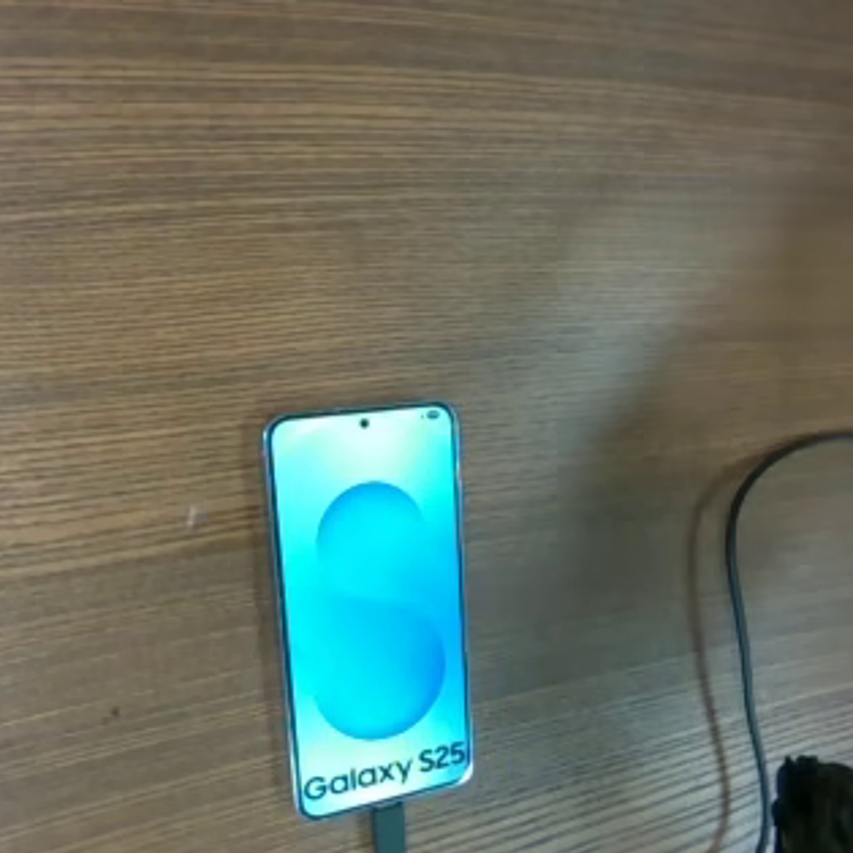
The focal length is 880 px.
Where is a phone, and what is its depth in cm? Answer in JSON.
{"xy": [362, 463], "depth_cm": 30.5}
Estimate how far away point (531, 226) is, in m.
0.329
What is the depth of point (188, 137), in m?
0.277
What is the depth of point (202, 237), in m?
0.282
